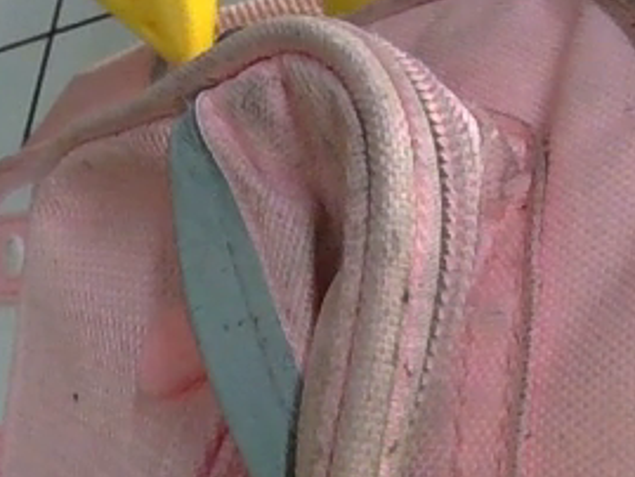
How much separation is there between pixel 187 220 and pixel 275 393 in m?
0.03

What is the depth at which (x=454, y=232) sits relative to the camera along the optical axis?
0.316ft

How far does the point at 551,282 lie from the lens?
0.360 feet

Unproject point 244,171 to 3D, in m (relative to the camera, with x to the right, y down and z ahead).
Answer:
(-0.009, -0.008, 0.113)

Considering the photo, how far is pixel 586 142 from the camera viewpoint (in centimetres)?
11.7

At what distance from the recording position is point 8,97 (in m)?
0.47

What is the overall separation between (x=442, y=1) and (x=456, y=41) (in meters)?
0.01

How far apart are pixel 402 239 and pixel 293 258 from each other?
0.02 meters

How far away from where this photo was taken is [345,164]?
0.333 ft

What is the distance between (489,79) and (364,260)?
5.4 centimetres

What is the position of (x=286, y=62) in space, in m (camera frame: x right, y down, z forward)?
(-0.004, -0.022, 0.116)

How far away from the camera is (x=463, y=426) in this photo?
100 millimetres

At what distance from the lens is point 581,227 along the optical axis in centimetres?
11.2

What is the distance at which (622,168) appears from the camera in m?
0.11

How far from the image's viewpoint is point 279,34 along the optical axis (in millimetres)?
118

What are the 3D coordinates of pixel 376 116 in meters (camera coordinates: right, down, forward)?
(0.006, -0.013, 0.097)

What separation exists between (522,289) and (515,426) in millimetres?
17

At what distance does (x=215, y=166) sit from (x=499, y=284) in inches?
1.46
